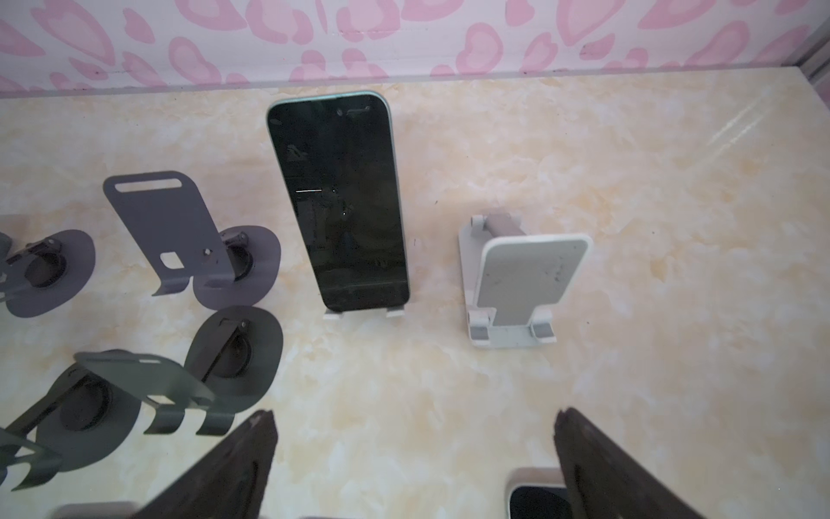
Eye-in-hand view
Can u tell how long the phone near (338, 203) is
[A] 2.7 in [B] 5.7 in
[B]

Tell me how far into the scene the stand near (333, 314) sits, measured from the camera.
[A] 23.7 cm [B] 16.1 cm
[A]

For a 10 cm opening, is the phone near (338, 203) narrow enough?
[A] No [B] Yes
[B]

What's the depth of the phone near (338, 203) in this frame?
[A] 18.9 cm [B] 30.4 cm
[A]

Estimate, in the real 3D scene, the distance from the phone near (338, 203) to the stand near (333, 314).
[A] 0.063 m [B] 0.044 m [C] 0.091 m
[C]

